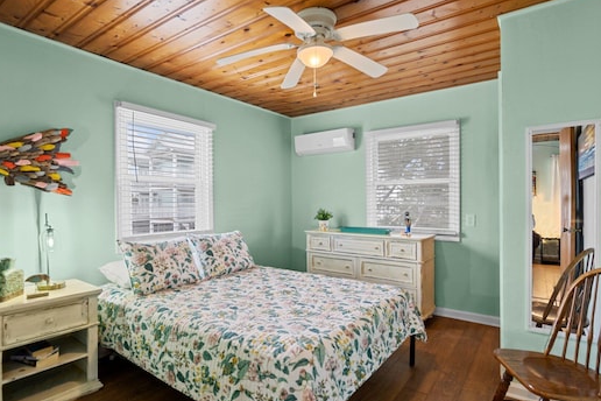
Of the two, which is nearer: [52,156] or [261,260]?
[52,156]

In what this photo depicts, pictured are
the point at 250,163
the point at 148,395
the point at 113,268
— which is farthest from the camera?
the point at 250,163

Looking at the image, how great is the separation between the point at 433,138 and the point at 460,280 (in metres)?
1.58

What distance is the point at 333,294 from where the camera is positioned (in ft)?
8.16

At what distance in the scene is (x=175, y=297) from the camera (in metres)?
2.37

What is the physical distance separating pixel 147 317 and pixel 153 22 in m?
1.94

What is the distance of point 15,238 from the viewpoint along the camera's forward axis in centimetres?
229

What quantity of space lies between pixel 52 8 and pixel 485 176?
388cm

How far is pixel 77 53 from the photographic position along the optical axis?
2619mm

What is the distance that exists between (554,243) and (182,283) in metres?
2.62

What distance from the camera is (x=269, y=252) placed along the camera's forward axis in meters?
4.47

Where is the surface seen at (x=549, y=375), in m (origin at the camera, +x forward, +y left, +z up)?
(1.66, -1.17, -0.83)

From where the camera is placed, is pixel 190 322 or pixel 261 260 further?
pixel 261 260

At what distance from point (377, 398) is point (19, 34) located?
3509 mm

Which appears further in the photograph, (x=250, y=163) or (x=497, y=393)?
(x=250, y=163)

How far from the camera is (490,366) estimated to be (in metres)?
2.68

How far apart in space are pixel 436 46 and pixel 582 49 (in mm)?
901

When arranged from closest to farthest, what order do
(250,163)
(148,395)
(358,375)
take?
1. (358,375)
2. (148,395)
3. (250,163)

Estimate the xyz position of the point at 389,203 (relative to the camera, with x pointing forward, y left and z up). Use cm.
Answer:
(413, -106, -4)

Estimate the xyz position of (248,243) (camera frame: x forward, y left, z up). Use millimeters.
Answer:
(4166, 648, -525)

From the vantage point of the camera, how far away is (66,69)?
2.57 meters

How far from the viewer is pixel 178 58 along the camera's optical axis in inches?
111

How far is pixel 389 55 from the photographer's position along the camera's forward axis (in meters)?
2.82
